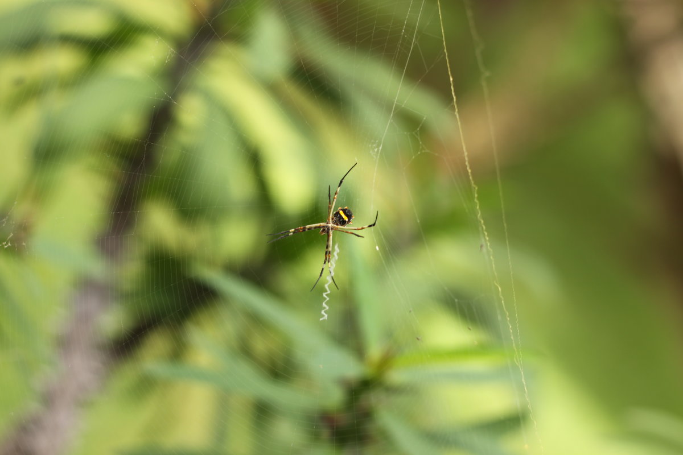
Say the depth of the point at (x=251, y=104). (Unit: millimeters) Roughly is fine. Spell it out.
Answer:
Three hundred twenty-four millimetres
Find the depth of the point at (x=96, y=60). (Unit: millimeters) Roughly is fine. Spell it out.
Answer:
Two hundred eighty-two millimetres
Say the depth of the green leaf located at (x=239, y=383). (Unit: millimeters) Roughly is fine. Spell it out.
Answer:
Two hundred sixty-nine millimetres
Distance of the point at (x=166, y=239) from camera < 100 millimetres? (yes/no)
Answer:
No
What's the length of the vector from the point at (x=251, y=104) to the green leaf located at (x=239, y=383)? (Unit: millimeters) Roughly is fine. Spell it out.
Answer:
One hundred thirty-four millimetres
